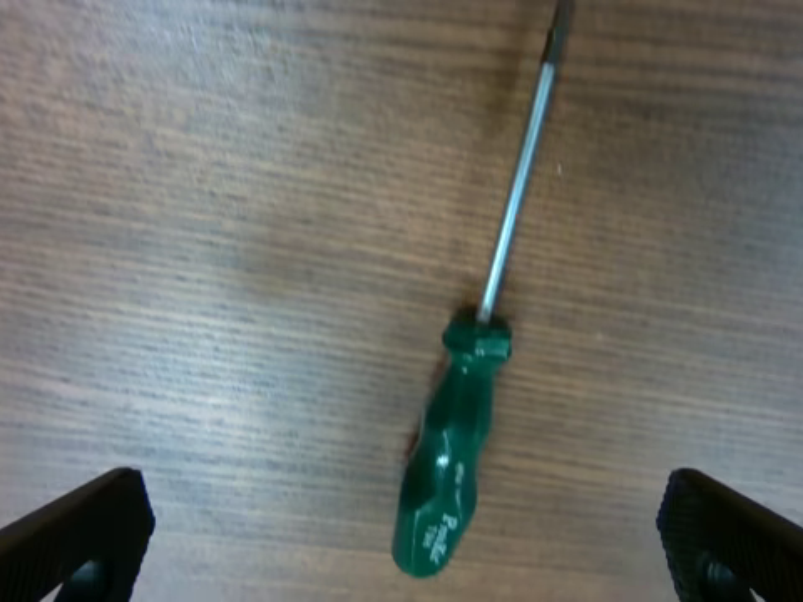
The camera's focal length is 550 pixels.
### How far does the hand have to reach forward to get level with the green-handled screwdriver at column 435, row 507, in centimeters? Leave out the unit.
2.4

